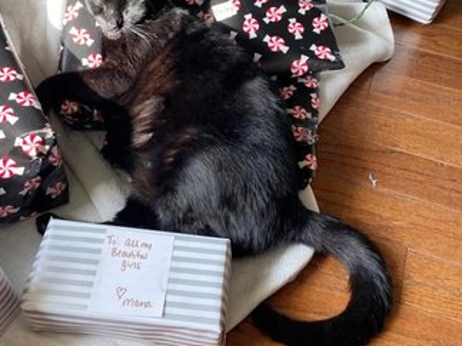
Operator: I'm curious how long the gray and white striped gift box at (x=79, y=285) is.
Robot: 21.1 cm.
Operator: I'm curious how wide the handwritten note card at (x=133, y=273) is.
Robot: 7.3 cm.
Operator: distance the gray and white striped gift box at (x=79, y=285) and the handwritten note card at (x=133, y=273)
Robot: 5.9 cm.
